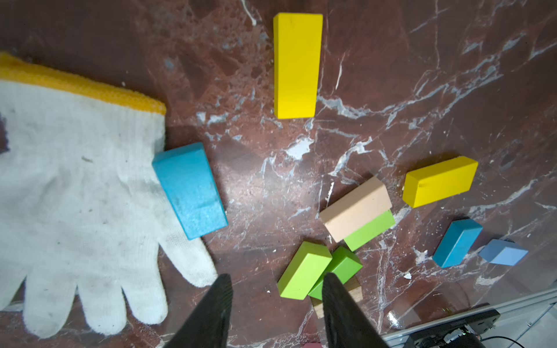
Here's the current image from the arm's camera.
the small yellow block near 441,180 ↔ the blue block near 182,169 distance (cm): 21
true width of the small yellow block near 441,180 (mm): 33
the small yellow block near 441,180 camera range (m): 0.17
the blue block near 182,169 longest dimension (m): 0.06
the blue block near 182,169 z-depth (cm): 12
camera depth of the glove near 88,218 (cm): 13
